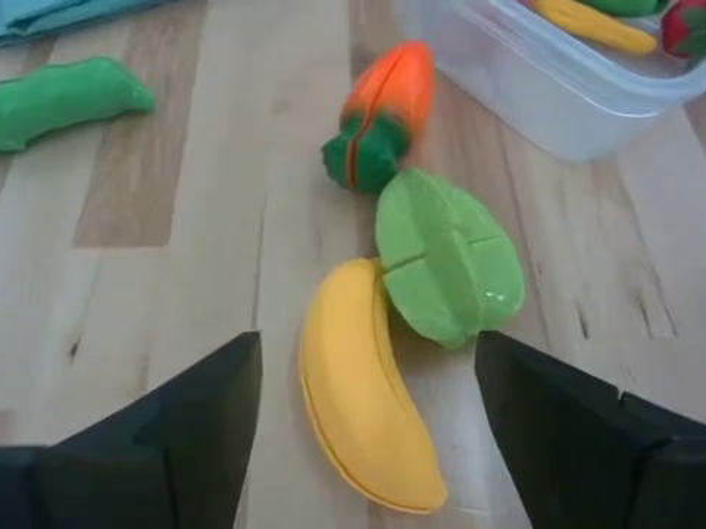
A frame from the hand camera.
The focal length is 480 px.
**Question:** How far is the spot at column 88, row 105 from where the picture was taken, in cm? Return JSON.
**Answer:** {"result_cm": 23.5}

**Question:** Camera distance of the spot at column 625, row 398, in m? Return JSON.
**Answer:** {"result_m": 0.074}

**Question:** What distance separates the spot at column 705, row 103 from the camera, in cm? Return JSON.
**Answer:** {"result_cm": 26.4}

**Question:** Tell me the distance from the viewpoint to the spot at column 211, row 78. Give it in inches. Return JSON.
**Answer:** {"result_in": 10.5}

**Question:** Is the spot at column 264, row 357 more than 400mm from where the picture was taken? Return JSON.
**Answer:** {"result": false}

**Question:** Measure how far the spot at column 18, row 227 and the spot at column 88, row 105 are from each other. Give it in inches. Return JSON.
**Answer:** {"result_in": 2.8}

